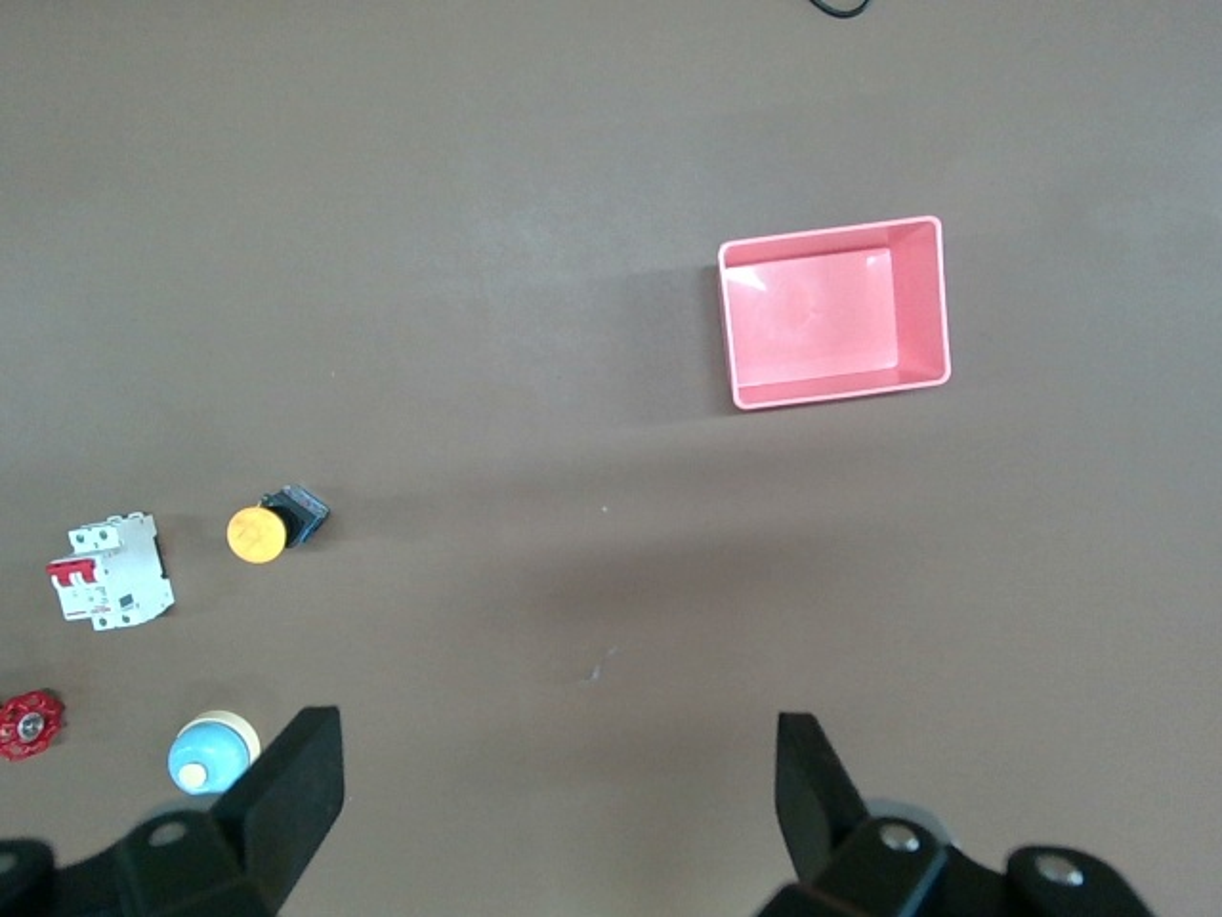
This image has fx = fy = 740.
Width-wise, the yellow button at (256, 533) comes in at 0.038 meters.
